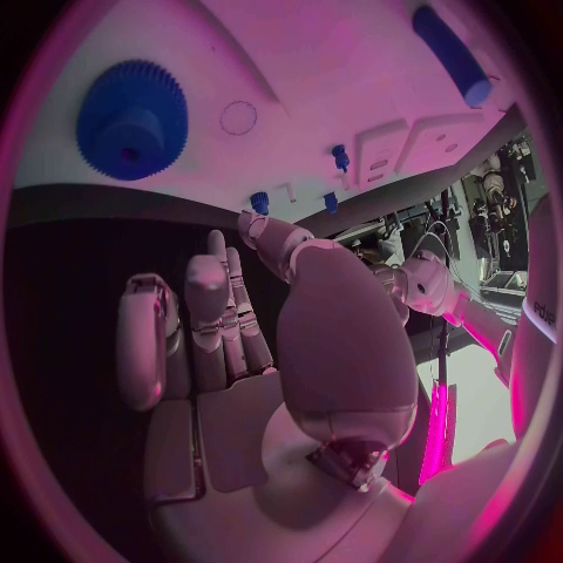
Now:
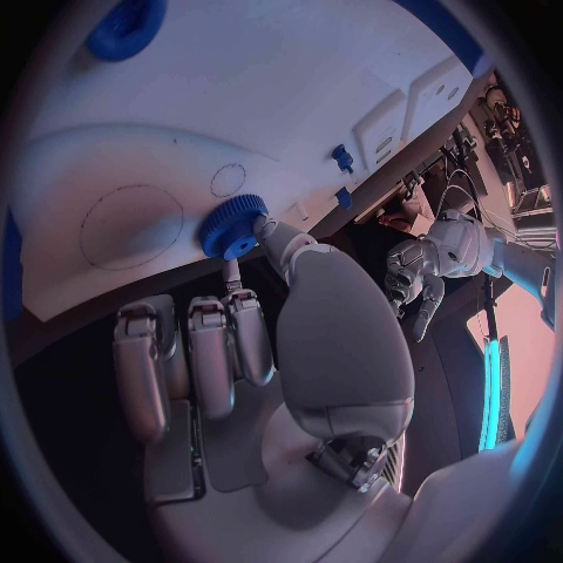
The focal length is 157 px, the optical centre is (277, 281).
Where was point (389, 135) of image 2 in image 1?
[386, 158]
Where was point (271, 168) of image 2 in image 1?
[279, 130]
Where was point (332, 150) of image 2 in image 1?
[333, 147]
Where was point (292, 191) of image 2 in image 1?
[288, 168]
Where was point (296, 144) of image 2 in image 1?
[306, 119]
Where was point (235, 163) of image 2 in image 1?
[251, 104]
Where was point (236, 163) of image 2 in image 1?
[252, 104]
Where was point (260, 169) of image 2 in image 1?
[270, 125]
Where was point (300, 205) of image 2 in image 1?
[291, 187]
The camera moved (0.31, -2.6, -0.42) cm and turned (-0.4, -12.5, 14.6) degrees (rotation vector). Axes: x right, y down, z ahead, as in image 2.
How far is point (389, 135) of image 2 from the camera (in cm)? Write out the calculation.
Same point in image 1: (386, 158)
Lens distortion: too large to triangulate
Depth ≈ 11.0 cm
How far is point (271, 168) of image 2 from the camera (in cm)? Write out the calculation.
Same point in image 1: (279, 130)
Lens distortion: too large to triangulate
Depth ≈ 9.8 cm
